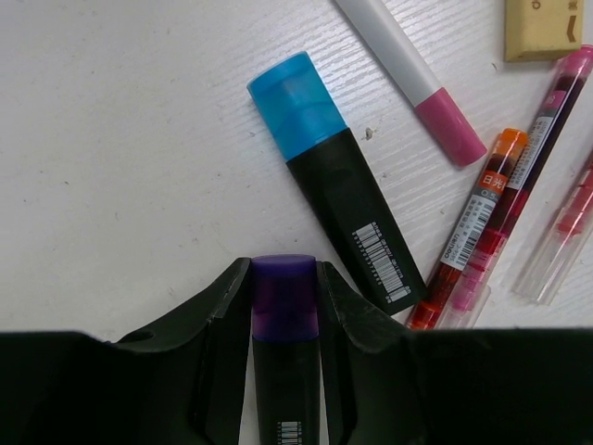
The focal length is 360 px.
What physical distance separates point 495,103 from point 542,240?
0.06 meters

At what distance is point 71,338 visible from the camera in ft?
0.11

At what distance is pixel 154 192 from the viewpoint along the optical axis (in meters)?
0.15

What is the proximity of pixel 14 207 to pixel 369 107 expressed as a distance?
0.15 m

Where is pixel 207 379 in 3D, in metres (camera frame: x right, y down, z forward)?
(-0.018, 0.029, 0.070)

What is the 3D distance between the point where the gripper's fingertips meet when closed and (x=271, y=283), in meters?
0.02

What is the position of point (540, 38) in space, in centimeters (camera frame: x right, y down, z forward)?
(8.7, -6.8, 12.8)

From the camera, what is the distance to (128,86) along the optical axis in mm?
146

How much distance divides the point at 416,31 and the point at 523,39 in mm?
38

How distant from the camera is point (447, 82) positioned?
0.14 meters

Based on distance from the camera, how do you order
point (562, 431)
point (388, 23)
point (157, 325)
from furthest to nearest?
point (388, 23), point (157, 325), point (562, 431)

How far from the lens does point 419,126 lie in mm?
145

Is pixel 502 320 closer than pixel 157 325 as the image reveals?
No

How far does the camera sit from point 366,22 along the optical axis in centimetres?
13.9

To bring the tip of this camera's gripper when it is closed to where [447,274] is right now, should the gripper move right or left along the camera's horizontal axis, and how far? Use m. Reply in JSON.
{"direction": "right", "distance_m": 0.065}

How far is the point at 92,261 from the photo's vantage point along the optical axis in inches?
6.11

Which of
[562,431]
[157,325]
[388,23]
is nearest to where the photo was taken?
[562,431]

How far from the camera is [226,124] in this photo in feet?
0.48

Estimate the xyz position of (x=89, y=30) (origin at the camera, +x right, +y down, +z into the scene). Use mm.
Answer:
(-84, -79, 144)

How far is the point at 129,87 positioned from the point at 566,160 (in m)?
0.18

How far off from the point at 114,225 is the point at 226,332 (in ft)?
0.30

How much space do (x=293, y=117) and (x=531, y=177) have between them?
0.310 feet

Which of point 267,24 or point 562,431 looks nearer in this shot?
point 562,431

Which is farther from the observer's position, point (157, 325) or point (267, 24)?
point (267, 24)

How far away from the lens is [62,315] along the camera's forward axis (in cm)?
15.8

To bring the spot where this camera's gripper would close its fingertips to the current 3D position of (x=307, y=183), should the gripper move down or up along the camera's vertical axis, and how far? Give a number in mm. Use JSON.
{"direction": "up", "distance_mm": 33}

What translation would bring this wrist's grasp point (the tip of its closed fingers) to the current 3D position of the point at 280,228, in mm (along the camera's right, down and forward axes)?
(-2, -16, 1)
